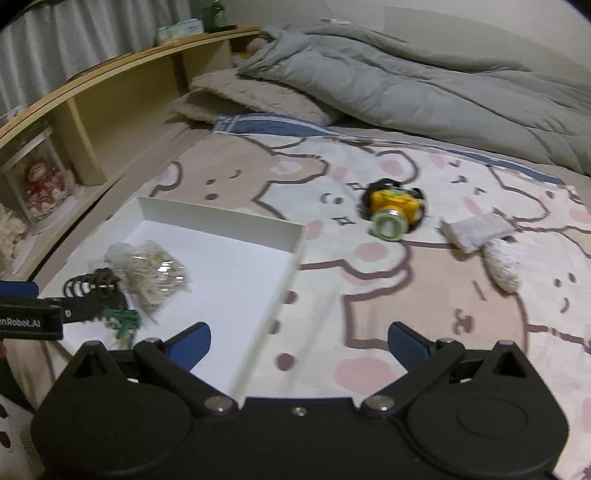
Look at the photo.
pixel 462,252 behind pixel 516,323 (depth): 9 cm
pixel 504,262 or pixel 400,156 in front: pixel 504,262
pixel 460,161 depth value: 48 cm
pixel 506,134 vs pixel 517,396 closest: pixel 517,396
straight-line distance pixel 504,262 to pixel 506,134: 53 cm
